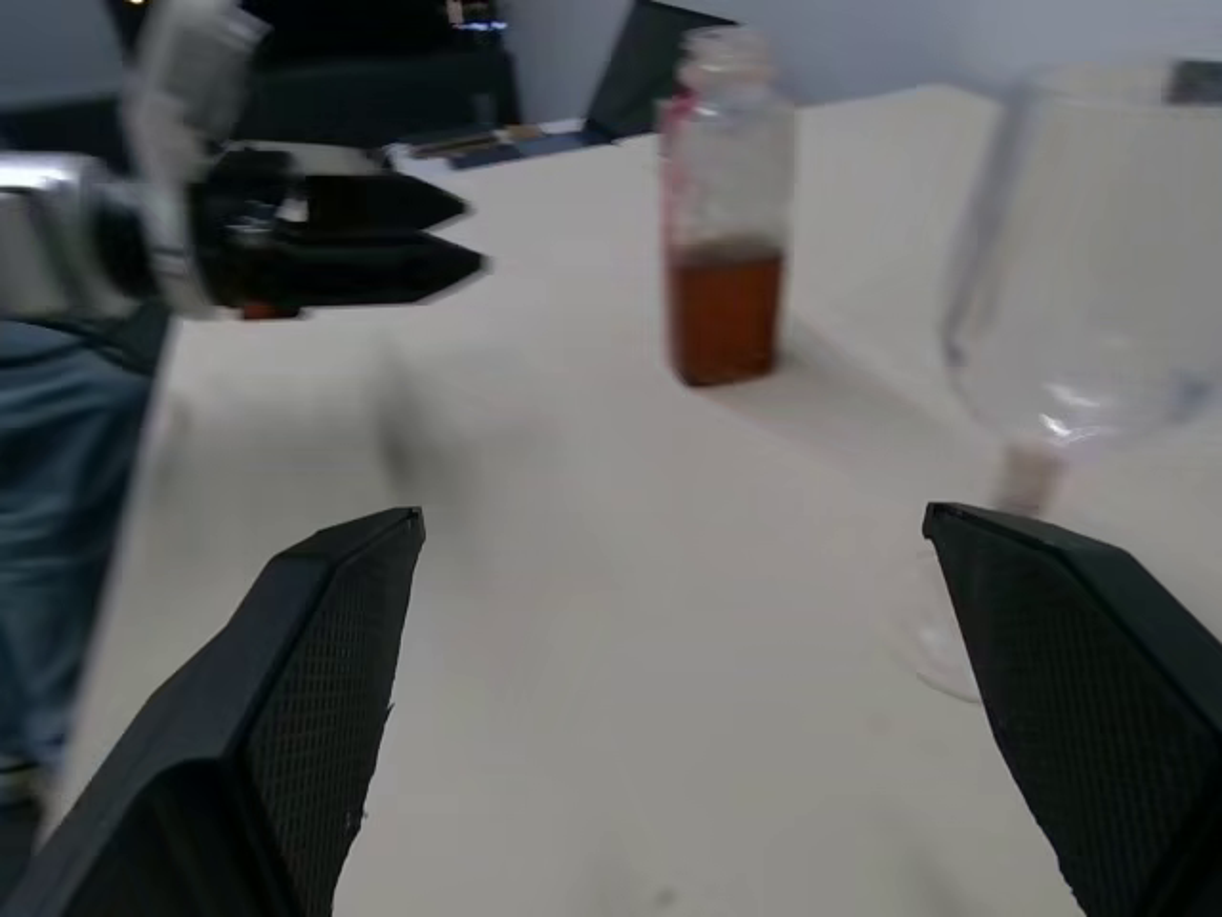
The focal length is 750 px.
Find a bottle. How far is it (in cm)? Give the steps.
Pixel: (724, 213)
Endpoints: (661, 208), (789, 208)
Apparent size = 789 - 661 = 128 px
Physical size ≈ 5.6 cm
Distance = focal length · physical size / apparent size = 750 · 5.6 / 128 = 32.8 cm
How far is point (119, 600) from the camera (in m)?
0.301
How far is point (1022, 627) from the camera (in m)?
0.080
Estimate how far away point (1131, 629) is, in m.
0.066
